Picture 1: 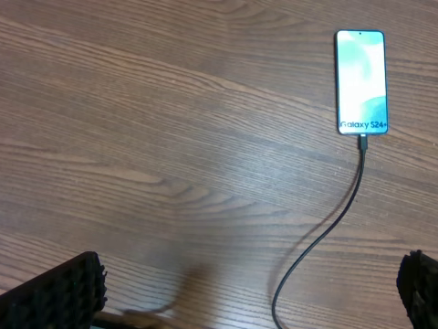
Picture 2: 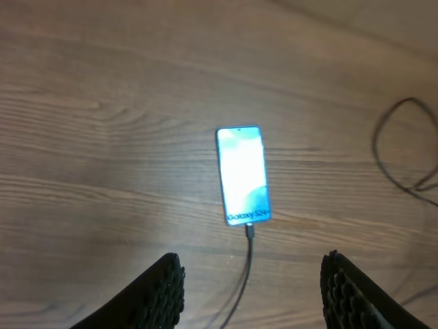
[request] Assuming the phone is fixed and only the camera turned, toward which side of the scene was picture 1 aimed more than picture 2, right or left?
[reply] Left
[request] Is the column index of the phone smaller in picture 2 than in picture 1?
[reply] Yes
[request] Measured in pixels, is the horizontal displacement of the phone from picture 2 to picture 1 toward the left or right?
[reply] Right
